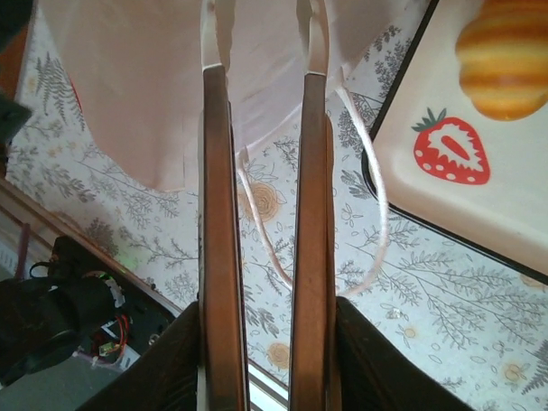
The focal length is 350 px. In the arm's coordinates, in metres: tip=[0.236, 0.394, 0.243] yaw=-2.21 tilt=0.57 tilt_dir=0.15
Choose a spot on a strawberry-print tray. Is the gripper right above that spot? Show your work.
Strawberry-print tray: pixel (464, 173)
Spot straight below the gripper: (267, 315)
Offset right in the picture ≈ 0.067 m
Offset up in the picture ≈ 0.035 m
Picture right, in the arm's axes = (cos(yaw), sin(yaw)) = (cos(-2.21), sin(-2.21)) = (-0.597, -0.803)
Picture up, in the arm's axes = (-sin(yaw), cos(yaw)) = (0.803, -0.597)
Move = offset right × picture right + offset up × picture up = 0.067 × (-0.597, -0.803) + 0.035 × (0.803, -0.597) = (-0.012, -0.075) m
New position = tip + move = (0.236, 0.394) + (-0.012, -0.075) = (0.224, 0.319) m
Distance to move = √((-0.012)² + (-0.075)²) = 0.076 m
Lined up (within 0.02 m)? 0.076 ≥ 0.02, so no
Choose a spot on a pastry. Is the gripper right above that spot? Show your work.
Pastry: pixel (503, 47)
Spot straight below the gripper: (267, 315)
Offset right in the picture ≈ 0.082 m
Offset up in the picture ≈ 0.113 m
Picture right, in the arm's axes = (cos(yaw), sin(yaw)) = (cos(-2.21), sin(-2.21)) = (-0.597, -0.803)
Picture up, in the arm's axes = (-sin(yaw), cos(yaw)) = (0.803, -0.597)
Move = offset right × picture right + offset up × picture up = 0.082 × (-0.597, -0.803) + 0.113 × (0.803, -0.597) = (0.042, -0.133) m
New position = tip + move = (0.236, 0.394) + (0.042, -0.133) = (0.278, 0.261) m
Distance to move = √(0.042² + (-0.133)²) = 0.139 m
Lined up (within 0.02 m)? 0.139 ≥ 0.02, so no
